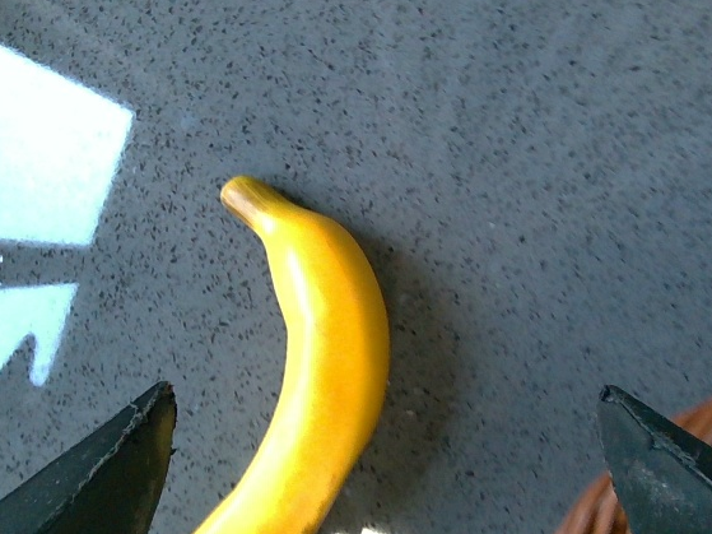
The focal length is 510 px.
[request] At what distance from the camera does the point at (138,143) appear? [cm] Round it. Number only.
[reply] 21
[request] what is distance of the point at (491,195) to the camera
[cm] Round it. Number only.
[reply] 20
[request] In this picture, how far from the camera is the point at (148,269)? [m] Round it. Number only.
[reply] 0.22
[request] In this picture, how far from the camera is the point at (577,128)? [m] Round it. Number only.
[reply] 0.19
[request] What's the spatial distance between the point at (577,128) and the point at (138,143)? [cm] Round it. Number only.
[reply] 18
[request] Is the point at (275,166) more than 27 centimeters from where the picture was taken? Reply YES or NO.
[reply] NO
